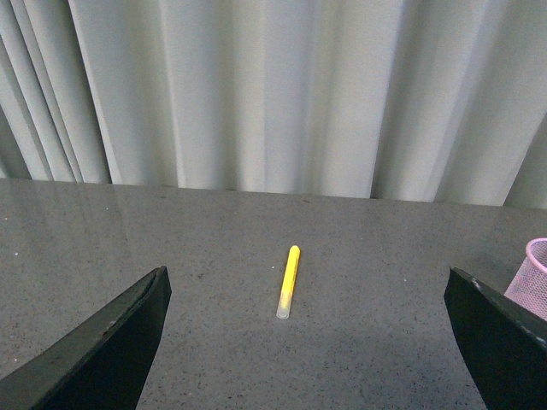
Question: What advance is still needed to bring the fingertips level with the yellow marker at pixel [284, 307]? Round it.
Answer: 23 centimetres.

